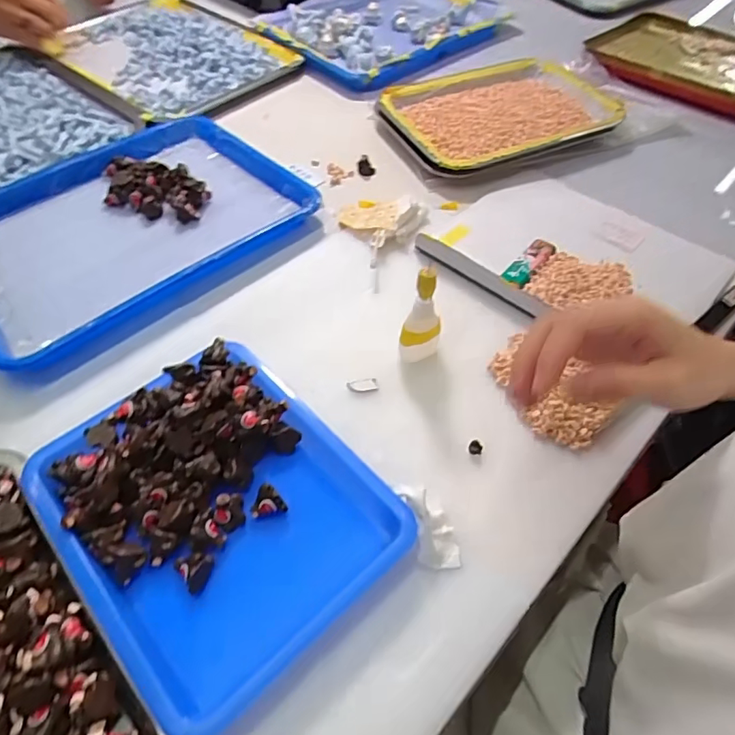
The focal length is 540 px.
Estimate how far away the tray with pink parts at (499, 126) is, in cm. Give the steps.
Edge pixels: (402, 142), (614, 96)
Actual span ≈ 26.7 cm
Span in pixels = √((614 - 402)² + (142 - 96)²) = 217 px
Distance = focal length · actual span / span in pixels = 540 · 26.7 / 217 = 66.4 cm
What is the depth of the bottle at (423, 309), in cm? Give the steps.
Edge pixels: (432, 266), (414, 363)
Actual span ≈ 7.5 cm
Span in pixels = √((432 - 414)² + (363 - 266)²) = 99 px
Distance = focal length · actual span / span in pixels = 540 · 7.5 / 99 = 40.9 cm
